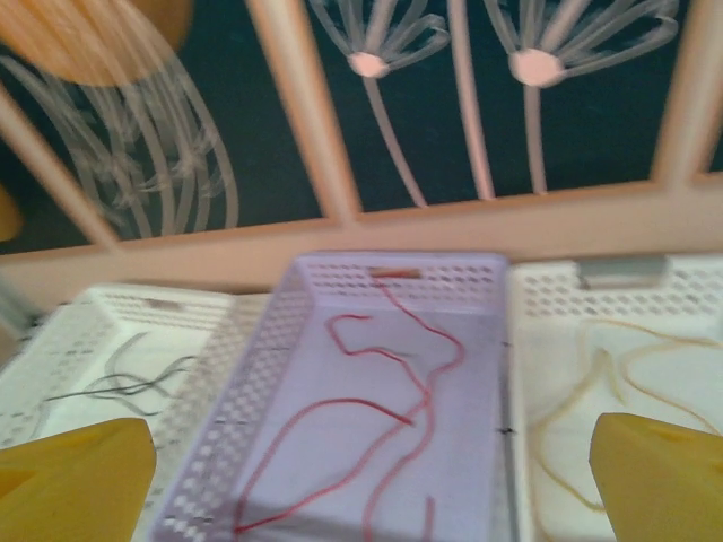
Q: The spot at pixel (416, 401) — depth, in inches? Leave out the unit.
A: 18.0
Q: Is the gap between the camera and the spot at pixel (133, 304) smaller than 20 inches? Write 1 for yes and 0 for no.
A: 0
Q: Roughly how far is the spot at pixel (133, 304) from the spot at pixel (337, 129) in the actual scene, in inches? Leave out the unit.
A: 14.6
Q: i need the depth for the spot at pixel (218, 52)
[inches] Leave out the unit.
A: 16.4
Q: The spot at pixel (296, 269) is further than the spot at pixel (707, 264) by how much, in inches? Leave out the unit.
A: 5.8
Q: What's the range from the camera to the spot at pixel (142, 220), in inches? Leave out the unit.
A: 22.9
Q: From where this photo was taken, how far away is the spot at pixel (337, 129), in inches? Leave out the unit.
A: 18.0
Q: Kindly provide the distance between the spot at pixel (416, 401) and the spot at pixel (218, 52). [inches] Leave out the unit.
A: 15.4
